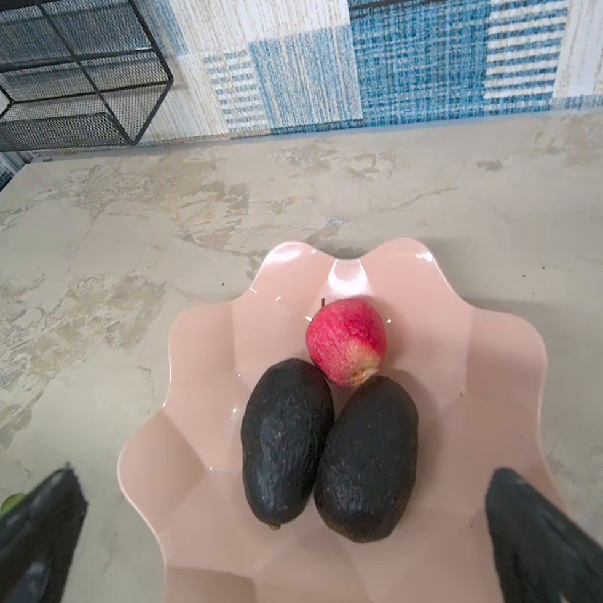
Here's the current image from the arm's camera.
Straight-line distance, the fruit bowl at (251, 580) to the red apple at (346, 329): 15 cm.
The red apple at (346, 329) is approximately 5 cm in width.
